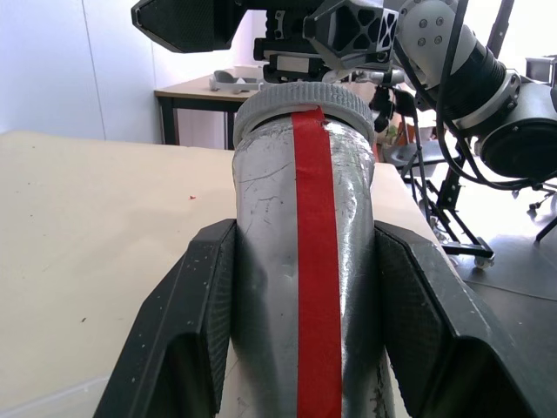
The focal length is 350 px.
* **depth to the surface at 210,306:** 6.2 centimeters
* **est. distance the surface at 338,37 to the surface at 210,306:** 11.3 centimeters
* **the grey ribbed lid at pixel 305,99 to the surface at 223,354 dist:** 7.1 centimeters
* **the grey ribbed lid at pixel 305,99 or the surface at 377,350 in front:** The surface at 377,350
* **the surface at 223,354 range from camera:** 7.1 centimeters
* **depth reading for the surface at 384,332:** 8.0 centimeters
